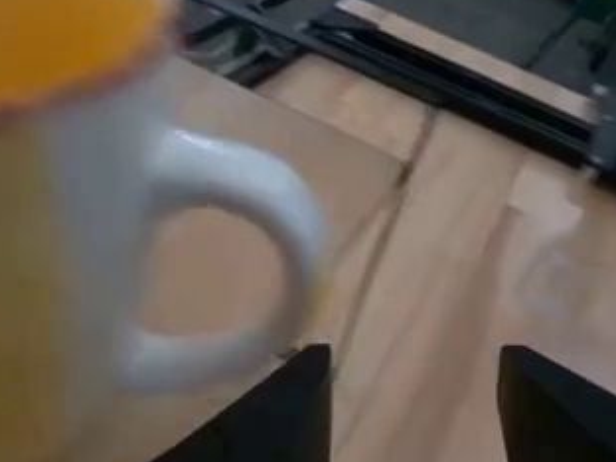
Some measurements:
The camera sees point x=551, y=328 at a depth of 43.3 centimetres.
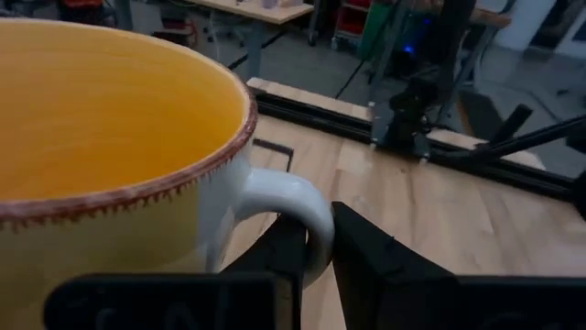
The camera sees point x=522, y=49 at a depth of 489.3 centimetres.
